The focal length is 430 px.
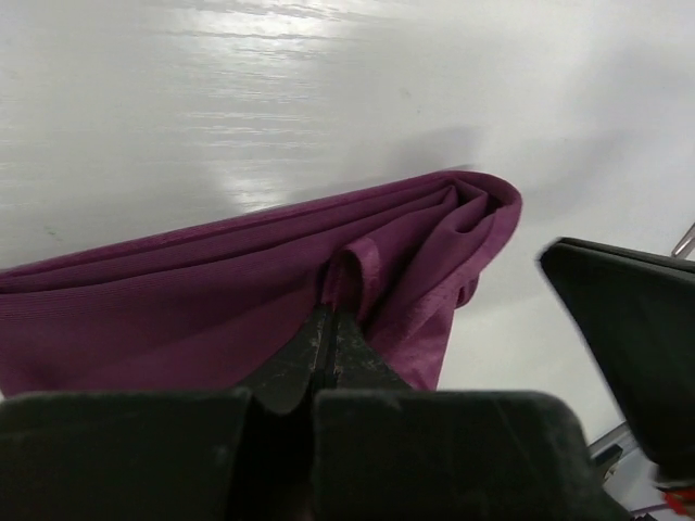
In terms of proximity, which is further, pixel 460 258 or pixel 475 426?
pixel 460 258

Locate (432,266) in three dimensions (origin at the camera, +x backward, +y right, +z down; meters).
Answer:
(-0.158, 0.030, 0.000)

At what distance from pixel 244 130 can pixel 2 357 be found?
0.092 meters

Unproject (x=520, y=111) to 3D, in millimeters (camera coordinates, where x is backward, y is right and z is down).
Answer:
(-190, 77, -70)

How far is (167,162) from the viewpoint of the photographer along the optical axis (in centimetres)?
12.1

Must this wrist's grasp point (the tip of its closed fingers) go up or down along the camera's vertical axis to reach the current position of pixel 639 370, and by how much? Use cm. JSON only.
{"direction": "down", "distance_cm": 2.0}

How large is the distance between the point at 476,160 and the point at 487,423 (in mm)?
172

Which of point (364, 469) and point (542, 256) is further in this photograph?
point (542, 256)

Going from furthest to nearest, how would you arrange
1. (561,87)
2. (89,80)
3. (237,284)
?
(561,87) → (237,284) → (89,80)

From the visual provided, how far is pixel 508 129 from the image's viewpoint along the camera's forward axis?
191 millimetres

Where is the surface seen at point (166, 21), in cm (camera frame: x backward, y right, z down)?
(-10.7, -4.7, -6.2)

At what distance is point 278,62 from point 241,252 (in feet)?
0.195

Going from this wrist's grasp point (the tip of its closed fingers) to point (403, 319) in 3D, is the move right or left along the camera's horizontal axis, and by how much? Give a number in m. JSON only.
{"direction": "right", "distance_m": 0.026}

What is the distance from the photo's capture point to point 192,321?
0.138 meters

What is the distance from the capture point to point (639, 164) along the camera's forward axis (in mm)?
269

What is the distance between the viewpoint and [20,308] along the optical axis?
0.366 feet

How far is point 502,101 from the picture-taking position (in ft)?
0.593

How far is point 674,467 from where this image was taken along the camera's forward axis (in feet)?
0.446

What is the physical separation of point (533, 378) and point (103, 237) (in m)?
0.312

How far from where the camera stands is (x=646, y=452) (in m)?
0.144

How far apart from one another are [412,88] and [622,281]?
0.331 feet

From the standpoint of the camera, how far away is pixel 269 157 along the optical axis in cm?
13.7

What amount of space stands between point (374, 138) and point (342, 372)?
0.097 metres

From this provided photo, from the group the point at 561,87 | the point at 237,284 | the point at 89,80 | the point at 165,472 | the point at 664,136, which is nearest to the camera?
the point at 165,472

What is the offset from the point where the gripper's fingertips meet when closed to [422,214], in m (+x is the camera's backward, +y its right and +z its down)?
(-0.015, 0.034, -0.036)

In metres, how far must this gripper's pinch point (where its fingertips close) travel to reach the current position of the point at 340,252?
0.021

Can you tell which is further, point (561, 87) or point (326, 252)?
point (561, 87)
